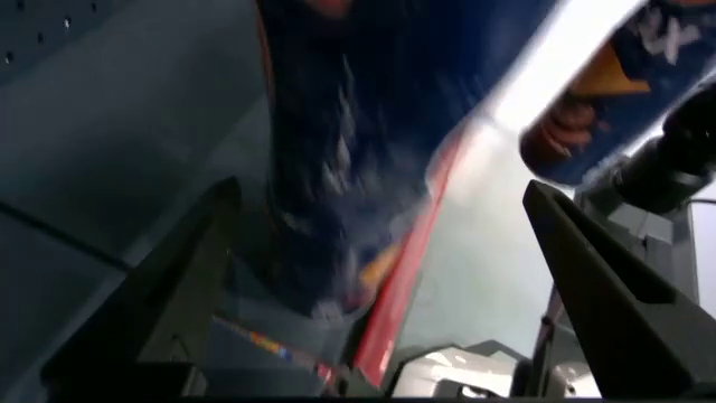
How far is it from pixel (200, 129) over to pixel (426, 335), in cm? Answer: About 113.6 cm.
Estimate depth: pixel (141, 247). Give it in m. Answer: About 0.221 m.
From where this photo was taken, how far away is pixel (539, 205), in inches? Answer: About 4.7 in.
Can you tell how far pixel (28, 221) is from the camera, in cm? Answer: About 21.7 cm.
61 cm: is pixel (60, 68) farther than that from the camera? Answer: Nope.
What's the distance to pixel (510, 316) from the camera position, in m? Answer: About 1.346 m.
